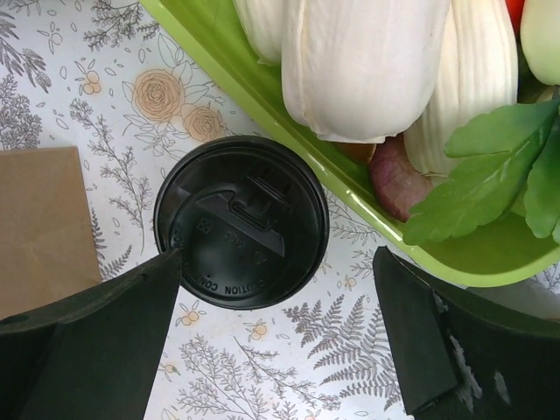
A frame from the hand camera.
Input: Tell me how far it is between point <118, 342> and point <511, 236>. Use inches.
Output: A string stretched from point <118, 342> to point <511, 236> would measure 9.6in.
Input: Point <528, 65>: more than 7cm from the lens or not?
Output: yes
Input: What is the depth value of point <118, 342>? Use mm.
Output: Point <118, 342> lies at roughly 93mm from the camera.
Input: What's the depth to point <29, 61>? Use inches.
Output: The depth of point <29, 61> is 10.3in.
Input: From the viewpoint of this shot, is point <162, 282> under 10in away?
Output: yes
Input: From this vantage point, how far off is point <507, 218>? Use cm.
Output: The distance between the lens and point <507, 218> is 24.1cm.
